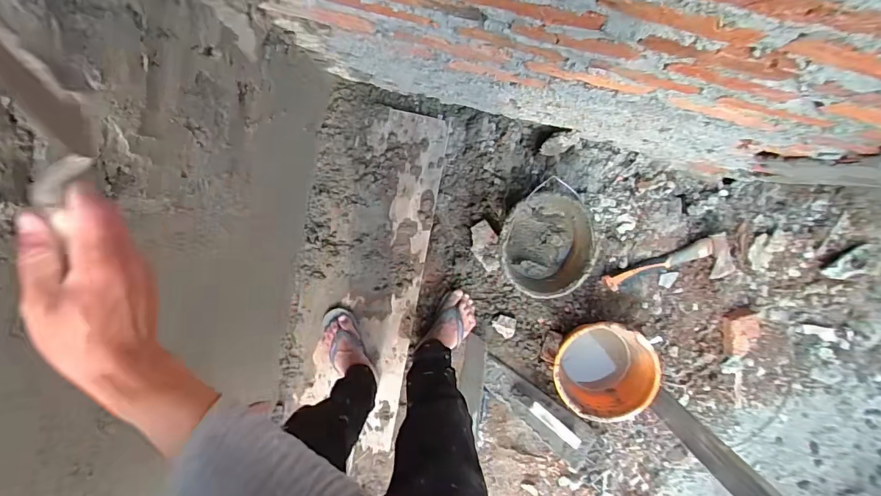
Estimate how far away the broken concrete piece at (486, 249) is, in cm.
115.8
